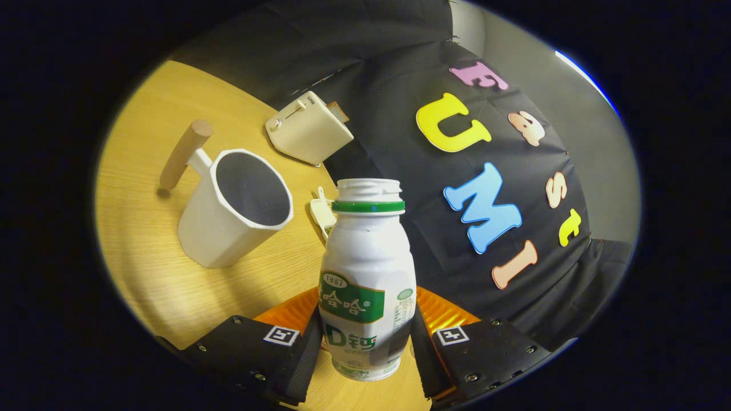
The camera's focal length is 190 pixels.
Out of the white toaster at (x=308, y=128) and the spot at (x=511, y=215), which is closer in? white toaster at (x=308, y=128)
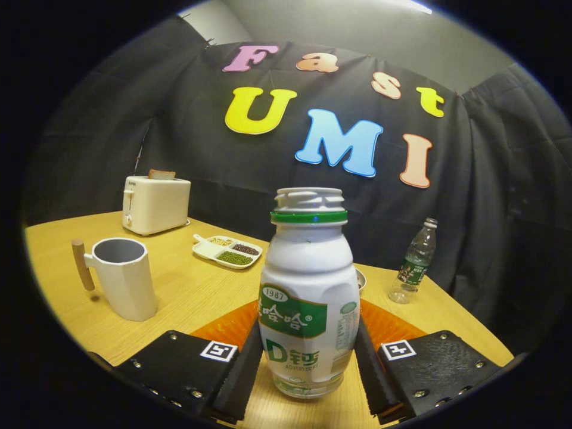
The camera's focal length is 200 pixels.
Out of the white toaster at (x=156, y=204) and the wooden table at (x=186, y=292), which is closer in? wooden table
